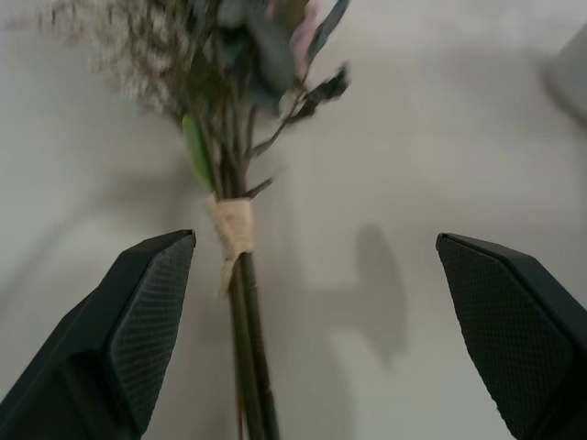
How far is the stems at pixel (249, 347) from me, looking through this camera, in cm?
about 10.8 centimetres
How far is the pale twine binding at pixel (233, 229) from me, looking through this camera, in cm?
about 12.0 centimetres
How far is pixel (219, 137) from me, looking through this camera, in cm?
about 13.6 centimetres
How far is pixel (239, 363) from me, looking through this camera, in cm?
about 11.2 centimetres
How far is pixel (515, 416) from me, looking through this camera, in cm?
about 6.8 centimetres
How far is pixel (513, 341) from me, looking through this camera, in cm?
about 7.0 centimetres
